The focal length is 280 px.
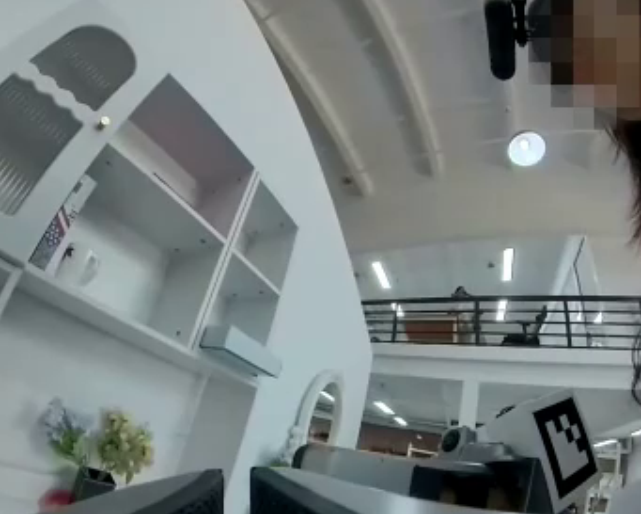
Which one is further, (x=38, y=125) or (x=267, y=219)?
(x=267, y=219)

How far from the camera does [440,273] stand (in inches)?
256.03

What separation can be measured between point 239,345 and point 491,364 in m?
4.42

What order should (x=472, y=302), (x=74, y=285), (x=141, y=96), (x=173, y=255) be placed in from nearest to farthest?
(x=74, y=285), (x=141, y=96), (x=173, y=255), (x=472, y=302)

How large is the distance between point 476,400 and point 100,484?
4502 mm

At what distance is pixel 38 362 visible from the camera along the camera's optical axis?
41.3 centimetres

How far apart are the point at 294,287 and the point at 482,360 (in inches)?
147.25

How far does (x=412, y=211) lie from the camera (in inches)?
255.01

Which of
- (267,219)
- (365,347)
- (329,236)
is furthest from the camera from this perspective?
(365,347)

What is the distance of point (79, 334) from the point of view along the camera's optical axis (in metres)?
0.53

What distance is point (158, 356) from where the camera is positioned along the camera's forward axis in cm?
72.6

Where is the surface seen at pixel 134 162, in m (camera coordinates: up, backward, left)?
(0.229, -0.540, 0.384)

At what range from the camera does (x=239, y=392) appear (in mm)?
787

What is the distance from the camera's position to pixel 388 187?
650.6 centimetres

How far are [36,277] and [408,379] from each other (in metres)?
4.84

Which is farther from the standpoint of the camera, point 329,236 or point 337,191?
point 337,191

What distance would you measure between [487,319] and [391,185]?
3.24m

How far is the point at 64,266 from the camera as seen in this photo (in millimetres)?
405

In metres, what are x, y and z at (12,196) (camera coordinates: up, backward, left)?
(0.140, -0.299, 0.478)

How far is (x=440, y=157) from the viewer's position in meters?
5.73

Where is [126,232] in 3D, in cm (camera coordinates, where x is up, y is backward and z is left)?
(10.0, -71.6, 55.1)

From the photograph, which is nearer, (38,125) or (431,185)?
(38,125)

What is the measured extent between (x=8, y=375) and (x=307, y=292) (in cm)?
146.4
